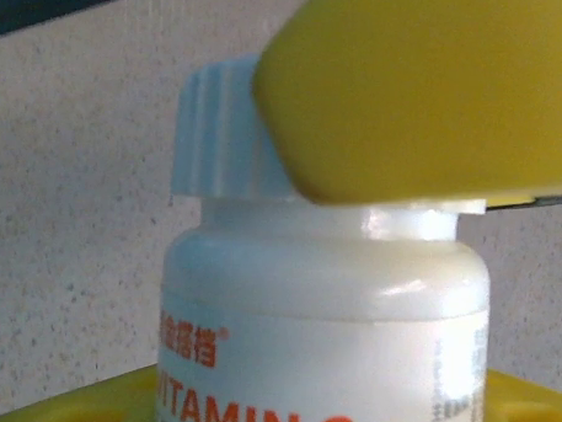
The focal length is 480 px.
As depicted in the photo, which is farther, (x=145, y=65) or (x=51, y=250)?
(x=145, y=65)

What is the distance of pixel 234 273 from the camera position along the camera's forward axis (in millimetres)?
53

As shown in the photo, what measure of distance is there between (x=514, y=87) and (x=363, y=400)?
0.034 meters

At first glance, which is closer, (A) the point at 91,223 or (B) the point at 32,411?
(B) the point at 32,411

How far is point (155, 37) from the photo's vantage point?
0.494m

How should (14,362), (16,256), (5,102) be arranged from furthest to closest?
(5,102) → (16,256) → (14,362)

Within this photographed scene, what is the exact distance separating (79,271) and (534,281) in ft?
1.127

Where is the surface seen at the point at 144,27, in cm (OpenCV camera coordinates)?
(-14.2, -19.1, 50.2)

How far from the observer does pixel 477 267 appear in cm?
6.0

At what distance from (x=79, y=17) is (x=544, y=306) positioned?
508mm

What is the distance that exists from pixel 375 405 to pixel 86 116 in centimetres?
40.4

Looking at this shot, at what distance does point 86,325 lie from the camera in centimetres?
28.9

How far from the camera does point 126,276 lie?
0.315 m

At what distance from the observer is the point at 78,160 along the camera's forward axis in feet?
1.211

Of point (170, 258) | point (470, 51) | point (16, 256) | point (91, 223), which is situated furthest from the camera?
point (91, 223)

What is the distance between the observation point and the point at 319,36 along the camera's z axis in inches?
1.63

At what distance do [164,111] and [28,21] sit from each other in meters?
0.169

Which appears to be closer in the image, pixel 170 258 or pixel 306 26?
pixel 306 26

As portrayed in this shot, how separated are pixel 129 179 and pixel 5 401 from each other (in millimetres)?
170

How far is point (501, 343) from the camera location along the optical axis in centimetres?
33.6

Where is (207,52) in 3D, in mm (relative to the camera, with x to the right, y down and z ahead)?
(-76, -164, 497)

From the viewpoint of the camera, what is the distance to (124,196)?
356 millimetres

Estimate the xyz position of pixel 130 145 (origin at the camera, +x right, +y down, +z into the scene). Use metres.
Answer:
(-0.121, -0.053, 0.390)
